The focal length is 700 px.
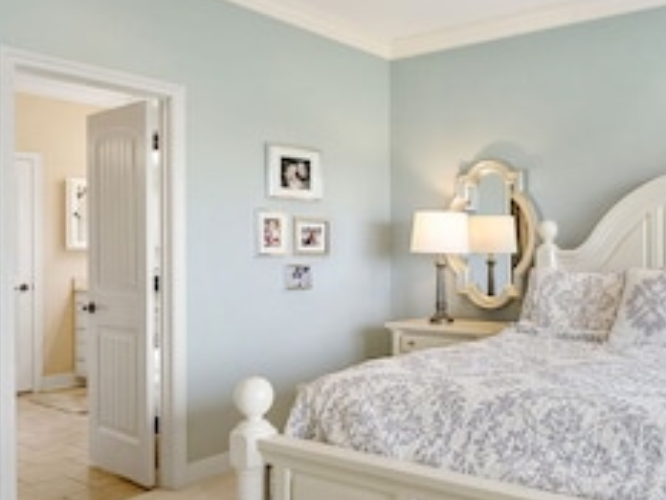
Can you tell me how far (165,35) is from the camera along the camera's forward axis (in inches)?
153

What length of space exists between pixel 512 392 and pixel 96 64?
2.60 metres

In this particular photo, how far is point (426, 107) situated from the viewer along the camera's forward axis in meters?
4.85

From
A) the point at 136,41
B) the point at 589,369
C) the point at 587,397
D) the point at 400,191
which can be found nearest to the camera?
the point at 587,397

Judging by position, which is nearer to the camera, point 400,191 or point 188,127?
point 188,127

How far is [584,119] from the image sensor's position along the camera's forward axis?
3993 millimetres

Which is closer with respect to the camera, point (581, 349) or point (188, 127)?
point (581, 349)

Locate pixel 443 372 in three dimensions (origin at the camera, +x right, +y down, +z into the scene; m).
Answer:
(0.41, 0.43, 2.40)

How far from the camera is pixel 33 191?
688cm

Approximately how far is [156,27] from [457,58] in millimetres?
1884

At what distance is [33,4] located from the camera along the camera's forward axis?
136 inches

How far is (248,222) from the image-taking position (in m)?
4.23

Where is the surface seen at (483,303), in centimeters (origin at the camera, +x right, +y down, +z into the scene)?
(101, 34, 439)

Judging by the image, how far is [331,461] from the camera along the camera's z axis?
7.19ft

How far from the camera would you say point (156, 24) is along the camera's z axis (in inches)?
152

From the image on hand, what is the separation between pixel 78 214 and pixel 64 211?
0.37 ft

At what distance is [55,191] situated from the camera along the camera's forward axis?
23.2ft

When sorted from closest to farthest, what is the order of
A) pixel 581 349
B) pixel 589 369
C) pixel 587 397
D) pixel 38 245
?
pixel 587 397
pixel 589 369
pixel 581 349
pixel 38 245

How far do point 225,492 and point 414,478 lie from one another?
2074 millimetres

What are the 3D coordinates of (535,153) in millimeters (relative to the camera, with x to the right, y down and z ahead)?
(1308, -608, 4232)

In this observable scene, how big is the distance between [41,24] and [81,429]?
121 inches

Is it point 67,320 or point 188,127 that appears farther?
point 67,320

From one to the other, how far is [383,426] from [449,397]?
229 mm
